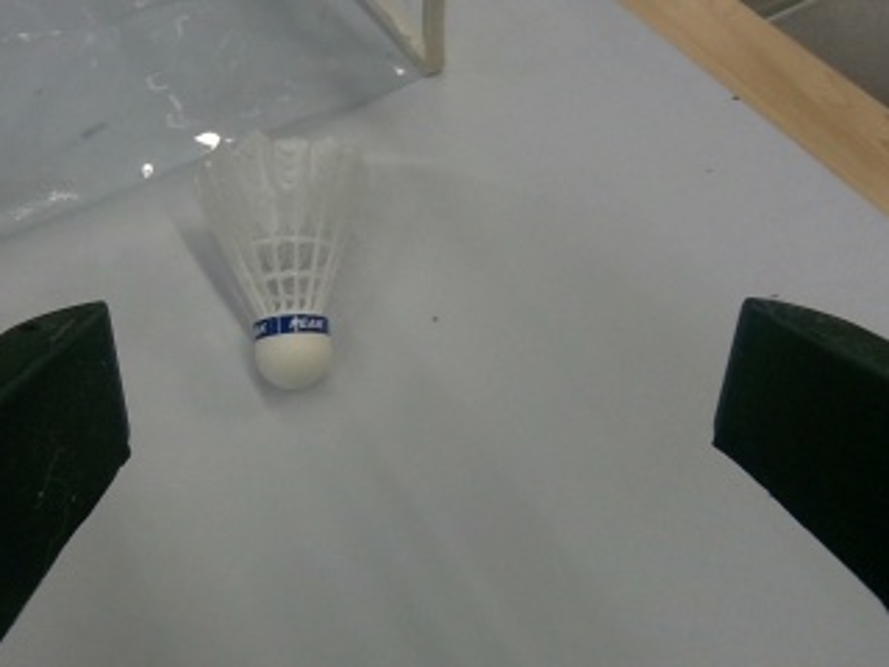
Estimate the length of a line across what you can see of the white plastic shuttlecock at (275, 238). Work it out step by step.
Physical size ≈ 7.7 cm
Opposite edges: (265, 375), (283, 139)
Size in the image = √((283 - 265)² + (375 - 139)²) = 237 px
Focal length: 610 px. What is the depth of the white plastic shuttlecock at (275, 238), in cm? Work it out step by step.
Depth = focal length · physical size / size in the image = 610 · 7.7 / 237 = 19.8 cm
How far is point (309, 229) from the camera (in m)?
0.200
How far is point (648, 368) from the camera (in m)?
0.229
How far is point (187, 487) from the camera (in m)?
0.197
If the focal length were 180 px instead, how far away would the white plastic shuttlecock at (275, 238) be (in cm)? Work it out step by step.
Depth = focal length · physical size / size in the image = 180 · 7.7 / 237 = 5.8 cm
